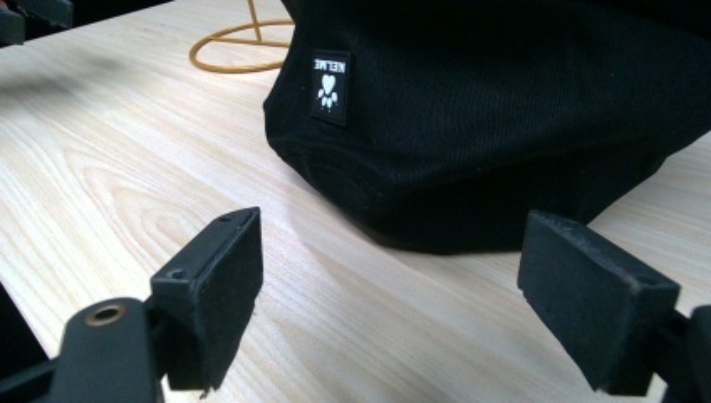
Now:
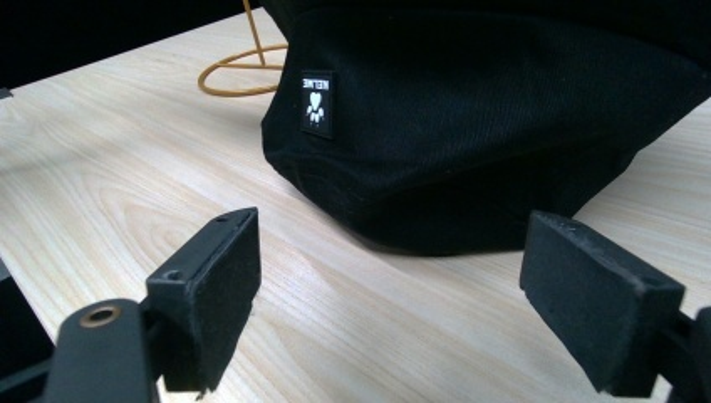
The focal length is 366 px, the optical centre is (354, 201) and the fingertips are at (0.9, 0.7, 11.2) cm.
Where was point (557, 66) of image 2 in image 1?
[606, 59]
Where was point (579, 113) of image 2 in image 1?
[626, 114]
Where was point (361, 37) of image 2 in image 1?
[384, 17]
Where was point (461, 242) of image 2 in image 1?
[476, 241]
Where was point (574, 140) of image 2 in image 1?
[616, 142]
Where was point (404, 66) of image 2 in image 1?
[432, 51]
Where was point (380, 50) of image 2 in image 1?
[405, 33]
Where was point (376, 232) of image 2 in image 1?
[389, 228]
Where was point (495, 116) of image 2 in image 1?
[533, 112]
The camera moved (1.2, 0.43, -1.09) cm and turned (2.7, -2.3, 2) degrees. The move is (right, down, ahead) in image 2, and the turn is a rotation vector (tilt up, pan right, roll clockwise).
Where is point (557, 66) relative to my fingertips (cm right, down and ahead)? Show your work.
In image 1: (606, 59)
Lens distortion: small
With the camera's turn undone = (606, 59) rotated by (-2.7, 2.3, -2) degrees = (619, 66)
Shift in x = 619 − 557 = 62 px
Pixels from centre = 619 − 354 = 265 px
Depth = (focal length × move right − pixels from centre × move ahead) / shift = (366 × 1.2 − 265 × (-1.09)) / 62 = (439.2 − (-288.85)) / 62 = 728.05 / 62 = 11.7 cm
Right of the camera = (x − centre x) × depth / focal length = (557 − 354) × 11.7 / 366 = 6.5 cm
Down from the camera = (y − centre y) × depth / focal length = (66 − 201) × 11.7 / 366 = -4.3 cm
Offset = (right, down, depth) − fingertips = (6.5, -4.3, 11.7) − (0.9, 0.7, 11.2) = (5.6, -5.0, 0.5) cm
Between the fingers? no
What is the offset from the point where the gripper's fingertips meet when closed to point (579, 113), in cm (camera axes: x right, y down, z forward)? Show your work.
In image 1: (626, 114)
Lens distortion: small
With the camera's turn undone = (626, 114) rotated by (-2.7, 2.3, -2) degrees = (643, 120)
Shift in x = 643 − 579 = 64 px
Pixels from centre = 643 − 354 = 289 px
Depth = (focal length × move right − pixels from centre × move ahead) / shift = (366 × 1.2 − 289 × (-1.09)) / 64 = (439.2 − (-315.01)) / 64 = 754.21 / 64 = 11.8 cm
Right of the camera = (x − centre x) × depth / focal length = (579 − 354) × 11.8 / 366 = 7.3 cm
Down from the camera = (y − centre y) × depth / focal length = (113 − 201) × 11.8 / 366 = -2.8 cm
Offset = (right, down, depth) − fingertips = (7.3, -2.8, 11.8) − (0.9, 0.7, 11.2) = (6.4, -3.5, 0.6) cm
Between the fingers? no
